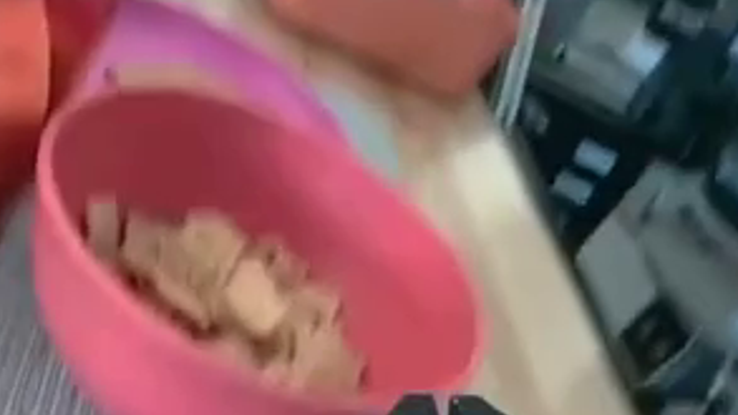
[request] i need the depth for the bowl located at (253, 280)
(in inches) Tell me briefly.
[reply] I'd estimate 11.0 in.
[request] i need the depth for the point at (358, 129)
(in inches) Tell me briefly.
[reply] I'd estimate 21.2 in.
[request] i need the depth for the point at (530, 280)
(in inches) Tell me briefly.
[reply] I'd estimate 19.2 in.
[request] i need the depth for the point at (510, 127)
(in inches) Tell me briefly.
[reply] I'd estimate 27.8 in.
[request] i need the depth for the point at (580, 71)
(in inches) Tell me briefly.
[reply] I'd estimate 32.2 in.
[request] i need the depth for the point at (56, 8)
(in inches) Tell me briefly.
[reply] I'd estimate 8.7 in.
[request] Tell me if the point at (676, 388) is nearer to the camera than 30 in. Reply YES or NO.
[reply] YES
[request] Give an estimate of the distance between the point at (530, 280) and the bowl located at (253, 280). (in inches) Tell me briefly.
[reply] Best guess: 9.8 in.
